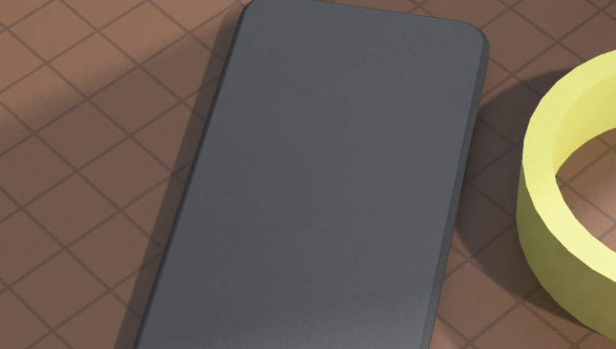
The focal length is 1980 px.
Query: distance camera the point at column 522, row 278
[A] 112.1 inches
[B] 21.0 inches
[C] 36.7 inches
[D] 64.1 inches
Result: B
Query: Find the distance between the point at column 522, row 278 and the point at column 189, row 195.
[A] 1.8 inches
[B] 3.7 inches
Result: B
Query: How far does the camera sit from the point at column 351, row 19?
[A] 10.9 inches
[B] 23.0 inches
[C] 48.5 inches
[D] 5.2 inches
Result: B
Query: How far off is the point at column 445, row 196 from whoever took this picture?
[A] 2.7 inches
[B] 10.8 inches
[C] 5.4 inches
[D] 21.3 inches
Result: D
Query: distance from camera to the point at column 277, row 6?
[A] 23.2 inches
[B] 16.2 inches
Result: A
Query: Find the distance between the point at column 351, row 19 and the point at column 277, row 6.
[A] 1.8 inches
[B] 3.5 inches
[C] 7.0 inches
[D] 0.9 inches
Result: D
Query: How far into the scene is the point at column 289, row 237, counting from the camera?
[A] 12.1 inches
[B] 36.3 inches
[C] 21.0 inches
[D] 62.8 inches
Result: C
